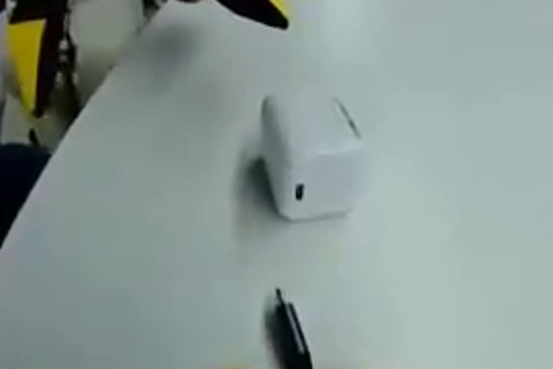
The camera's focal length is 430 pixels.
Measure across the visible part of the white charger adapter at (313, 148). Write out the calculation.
Physical size ≈ 5.3 cm
Opposite edges: (313, 92), (313, 217)
Size in the image = 217 - 92 = 125 px
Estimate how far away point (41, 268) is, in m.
0.148
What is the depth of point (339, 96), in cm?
25.7
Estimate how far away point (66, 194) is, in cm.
17.9
